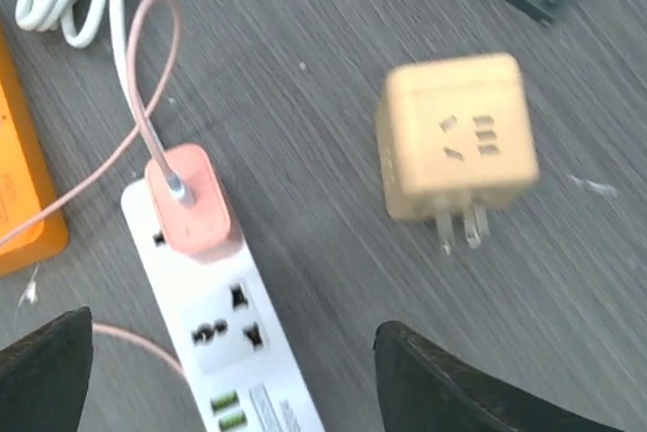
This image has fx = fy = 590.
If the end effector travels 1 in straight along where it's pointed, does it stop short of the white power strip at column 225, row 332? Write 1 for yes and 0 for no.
1
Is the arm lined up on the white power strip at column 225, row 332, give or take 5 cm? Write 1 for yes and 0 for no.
0
